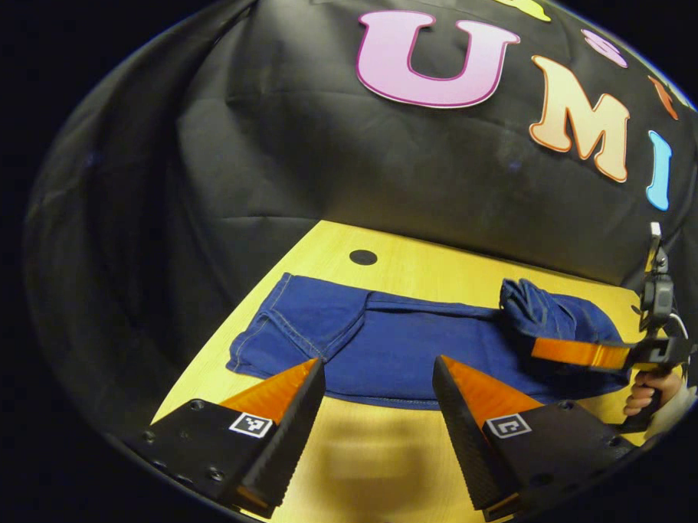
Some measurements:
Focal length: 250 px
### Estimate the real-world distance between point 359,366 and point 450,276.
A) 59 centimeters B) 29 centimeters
B) 29 centimeters

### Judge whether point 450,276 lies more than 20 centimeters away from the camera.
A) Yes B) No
A) Yes

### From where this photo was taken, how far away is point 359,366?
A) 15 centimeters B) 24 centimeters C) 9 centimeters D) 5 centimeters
B) 24 centimeters

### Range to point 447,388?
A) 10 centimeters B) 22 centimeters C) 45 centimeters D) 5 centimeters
A) 10 centimeters

